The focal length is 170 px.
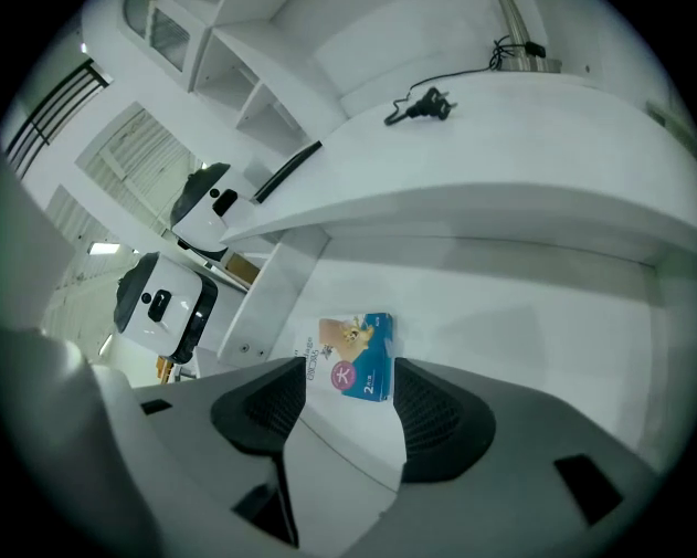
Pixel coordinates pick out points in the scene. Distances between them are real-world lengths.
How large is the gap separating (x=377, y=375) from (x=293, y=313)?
7.48 inches

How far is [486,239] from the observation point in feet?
0.544

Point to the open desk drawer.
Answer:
(528, 326)

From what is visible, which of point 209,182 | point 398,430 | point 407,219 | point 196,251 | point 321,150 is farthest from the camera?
point 196,251

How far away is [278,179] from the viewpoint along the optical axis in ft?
1.039

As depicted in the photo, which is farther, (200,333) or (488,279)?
(200,333)

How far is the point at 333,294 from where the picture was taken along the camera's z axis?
259 millimetres

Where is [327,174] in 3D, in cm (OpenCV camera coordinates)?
(-2.4, -11.8, 16.8)

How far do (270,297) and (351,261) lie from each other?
147 millimetres

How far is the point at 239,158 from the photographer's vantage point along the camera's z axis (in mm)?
886

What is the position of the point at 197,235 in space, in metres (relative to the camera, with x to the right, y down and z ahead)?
(-0.828, -0.236, 0.714)

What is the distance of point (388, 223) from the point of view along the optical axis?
0.743ft

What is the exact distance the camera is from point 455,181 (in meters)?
0.065

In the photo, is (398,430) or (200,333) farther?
(200,333)

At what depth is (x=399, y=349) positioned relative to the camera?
168 mm

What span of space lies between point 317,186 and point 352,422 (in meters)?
0.256

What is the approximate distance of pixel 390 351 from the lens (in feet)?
0.537

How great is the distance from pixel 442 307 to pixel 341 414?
16.3 centimetres
